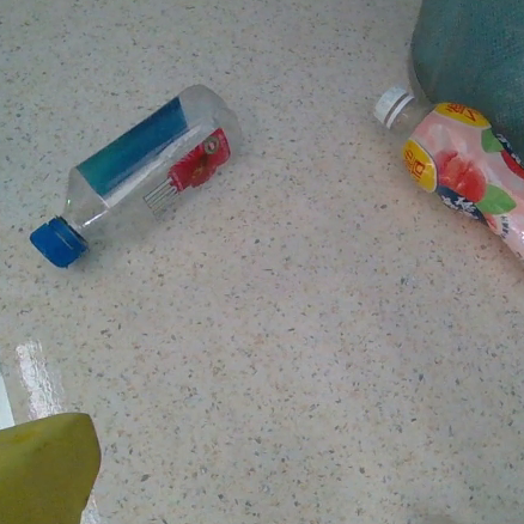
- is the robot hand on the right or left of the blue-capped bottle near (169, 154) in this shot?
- Right.
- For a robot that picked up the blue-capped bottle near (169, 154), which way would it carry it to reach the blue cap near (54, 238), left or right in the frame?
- Left.
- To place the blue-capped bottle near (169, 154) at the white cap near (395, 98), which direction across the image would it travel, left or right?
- Right.
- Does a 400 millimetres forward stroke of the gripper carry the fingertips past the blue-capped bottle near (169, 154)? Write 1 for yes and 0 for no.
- 1
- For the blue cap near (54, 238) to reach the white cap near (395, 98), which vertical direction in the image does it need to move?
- Up.
